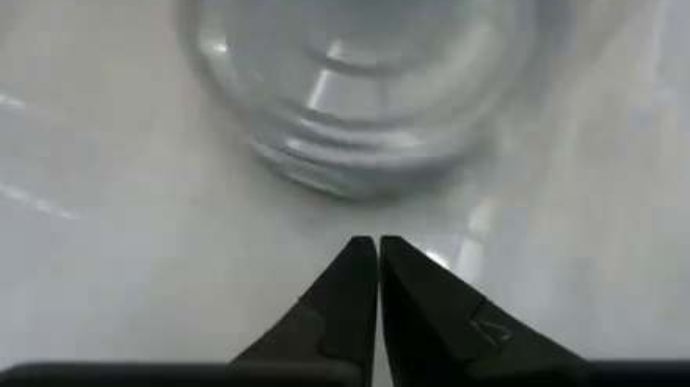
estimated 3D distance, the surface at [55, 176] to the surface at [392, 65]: 95 mm
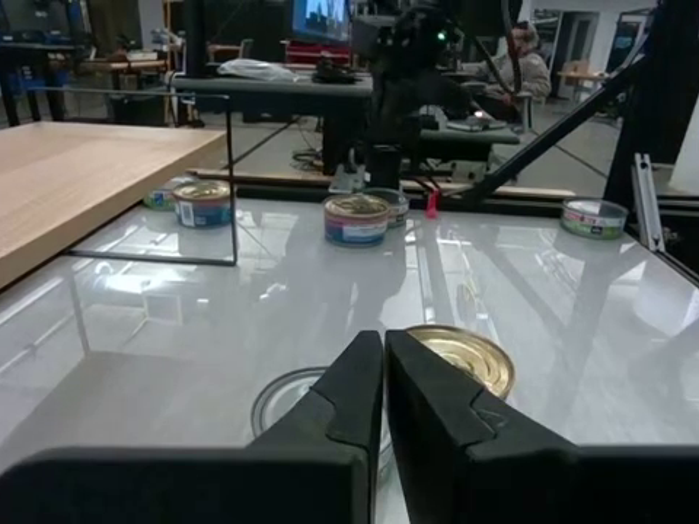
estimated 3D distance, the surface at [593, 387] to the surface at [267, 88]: 924 mm
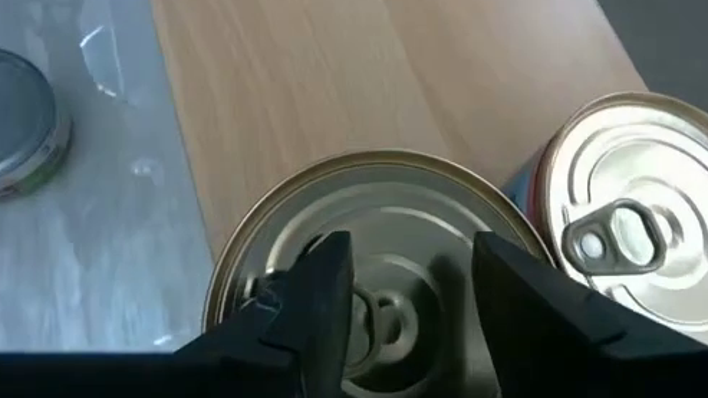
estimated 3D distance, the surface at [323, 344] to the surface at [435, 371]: 54 mm
